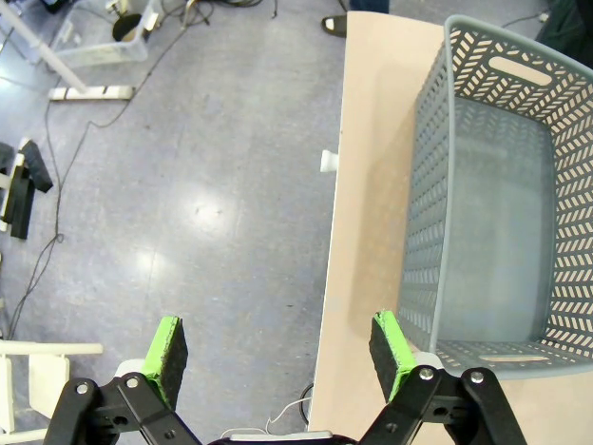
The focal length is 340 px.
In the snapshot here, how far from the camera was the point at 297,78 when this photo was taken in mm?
1258

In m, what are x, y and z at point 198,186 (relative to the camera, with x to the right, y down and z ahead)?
(-0.352, -0.128, 1.198)

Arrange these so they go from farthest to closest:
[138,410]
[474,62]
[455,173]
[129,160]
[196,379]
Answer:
[129,160] → [196,379] → [455,173] → [474,62] → [138,410]

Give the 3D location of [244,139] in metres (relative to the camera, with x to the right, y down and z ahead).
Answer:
(-0.188, -0.302, 1.221)

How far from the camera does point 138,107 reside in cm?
126.2

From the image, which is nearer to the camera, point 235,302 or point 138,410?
point 138,410

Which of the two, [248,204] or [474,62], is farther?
[248,204]

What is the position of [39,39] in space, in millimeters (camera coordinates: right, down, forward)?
(-943, -671, 870)

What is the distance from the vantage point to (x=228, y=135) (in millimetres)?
1226

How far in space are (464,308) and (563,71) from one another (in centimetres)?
28.6

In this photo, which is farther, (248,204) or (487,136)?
(248,204)

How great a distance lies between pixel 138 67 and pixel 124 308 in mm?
1013

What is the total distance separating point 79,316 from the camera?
1132mm

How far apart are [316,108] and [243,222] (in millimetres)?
498

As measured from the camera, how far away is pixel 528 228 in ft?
1.137

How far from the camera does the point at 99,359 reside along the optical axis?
1103 mm

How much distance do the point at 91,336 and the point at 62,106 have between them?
1.045 meters

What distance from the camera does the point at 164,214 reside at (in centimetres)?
118.5

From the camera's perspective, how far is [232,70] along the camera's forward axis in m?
1.272

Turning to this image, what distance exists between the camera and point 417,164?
1.093ft

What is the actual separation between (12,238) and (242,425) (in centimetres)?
128.9

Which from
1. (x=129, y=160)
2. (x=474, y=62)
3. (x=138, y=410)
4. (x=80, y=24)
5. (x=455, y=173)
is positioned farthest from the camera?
(x=80, y=24)
